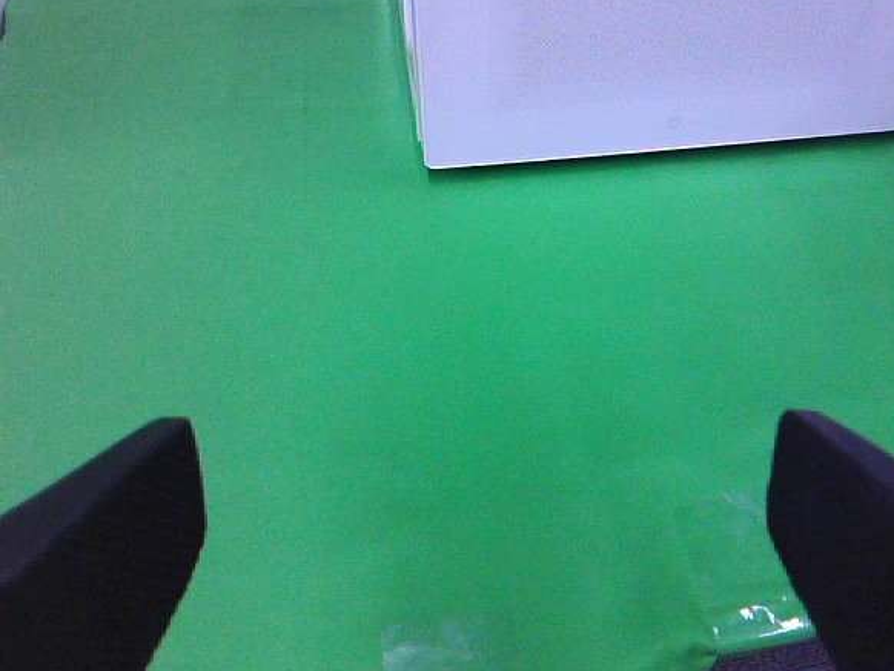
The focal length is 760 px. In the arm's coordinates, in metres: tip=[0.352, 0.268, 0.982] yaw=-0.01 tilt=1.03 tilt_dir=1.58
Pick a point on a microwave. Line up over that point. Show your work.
Microwave: at (676, 43)
Spot straight below the gripper: below the picture
Error right in the picture ~ 0.123 m
Error up in the picture ~ 0.374 m
Picture right, in the arm's axes = (cos(yaw), sin(yaw)) = (cos(-0.01), sin(-0.01)) = (1.000, -0.010)
Picture up, in the arm's axes = (-sin(yaw), cos(yaw)) = (0.010, 1.000)
Move = error right * picture right + error up * picture up = 0.123 * (1.000, -0.010) + 0.374 * (0.010, 1.000) = (0.127, 0.373) m
New position = tip + move = (0.352, 0.268) + (0.127, 0.373) = (0.479, 0.641) m
Distance to move = sqrt(0.127**2 + 0.373**2) = 0.394 m
Lined up before moving (within 0.02 m)? 0.394 >= 0.02, so no
